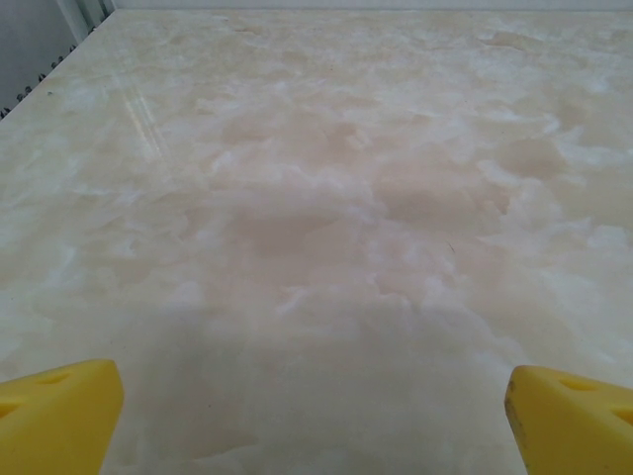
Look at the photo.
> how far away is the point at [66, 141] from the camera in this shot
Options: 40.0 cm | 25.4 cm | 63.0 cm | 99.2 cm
25.4 cm
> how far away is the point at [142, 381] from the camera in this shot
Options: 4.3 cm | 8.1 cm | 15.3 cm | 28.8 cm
15.3 cm
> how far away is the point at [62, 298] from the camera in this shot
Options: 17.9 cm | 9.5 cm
17.9 cm
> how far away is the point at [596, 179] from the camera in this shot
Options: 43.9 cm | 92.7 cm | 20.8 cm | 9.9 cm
20.8 cm
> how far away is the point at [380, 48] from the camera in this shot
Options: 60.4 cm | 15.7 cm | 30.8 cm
30.8 cm
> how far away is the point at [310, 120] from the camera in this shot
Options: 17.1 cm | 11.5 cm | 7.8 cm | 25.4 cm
25.4 cm
